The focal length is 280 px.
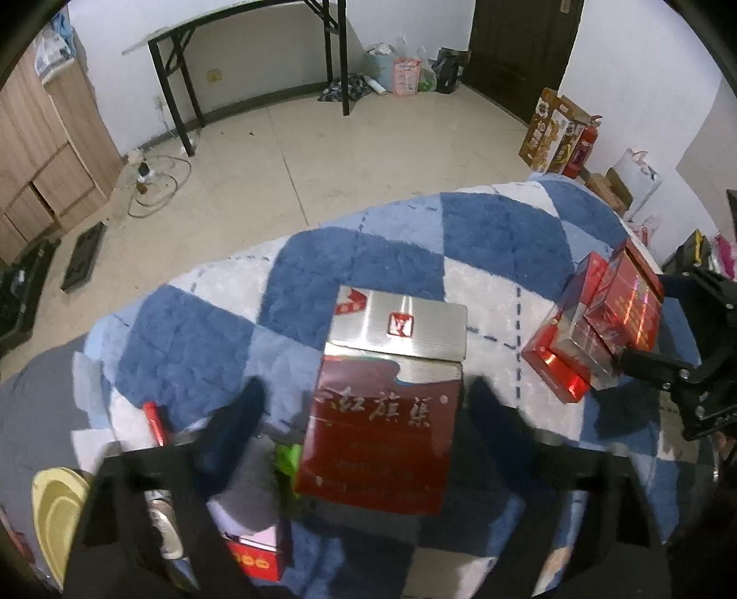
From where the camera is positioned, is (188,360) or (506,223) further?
(506,223)

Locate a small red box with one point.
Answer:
[257,557]

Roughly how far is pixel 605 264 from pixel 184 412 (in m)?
0.319

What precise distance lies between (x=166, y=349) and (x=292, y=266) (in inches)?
4.55

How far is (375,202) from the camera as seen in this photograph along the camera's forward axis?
901 millimetres

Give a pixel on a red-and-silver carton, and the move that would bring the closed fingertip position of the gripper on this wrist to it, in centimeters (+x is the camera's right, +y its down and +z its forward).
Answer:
(392,396), offset (0.9, -0.2, -2.7)

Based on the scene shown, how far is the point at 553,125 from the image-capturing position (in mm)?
820

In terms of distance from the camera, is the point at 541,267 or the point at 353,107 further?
the point at 353,107

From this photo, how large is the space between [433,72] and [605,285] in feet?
5.953

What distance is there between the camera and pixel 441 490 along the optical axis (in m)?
0.091

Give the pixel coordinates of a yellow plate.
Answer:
[50, 507]

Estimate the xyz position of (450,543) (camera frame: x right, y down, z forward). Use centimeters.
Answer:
(5.2, 14.7, 13.1)

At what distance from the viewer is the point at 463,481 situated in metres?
0.148

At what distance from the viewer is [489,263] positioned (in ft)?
0.695

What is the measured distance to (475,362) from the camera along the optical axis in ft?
0.590

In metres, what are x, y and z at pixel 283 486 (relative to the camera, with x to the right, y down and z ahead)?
(-0.040, 0.085, 0.115)

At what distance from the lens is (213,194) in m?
0.913

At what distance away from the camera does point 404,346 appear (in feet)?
0.362

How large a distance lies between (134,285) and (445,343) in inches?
40.57
